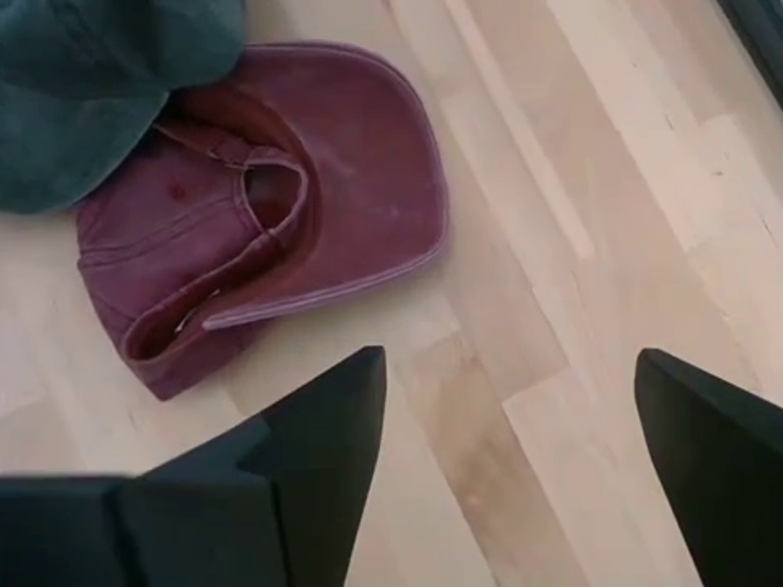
<question>Relative to the gripper's current aim, how far over and up or down is the green hat at [64, 67]?</question>
<answer>Move 20.8 centimetres left and 7.1 centimetres up to align with the green hat at [64, 67].</answer>
<question>Give the along-axis distance from the fingertip plane to the maroon hat at [271, 204].</question>
<answer>The maroon hat at [271, 204]: 21.7 centimetres.</answer>
<question>The maroon hat at [271, 204] sits on which side of the fingers, left or right?</question>
<answer>Left, as far as I can tell.</answer>
<question>In the direction the fingers point, how far is the green hat at [64, 67] ahead of the jaws?</question>
<answer>That'd be 18.8 centimetres.</answer>
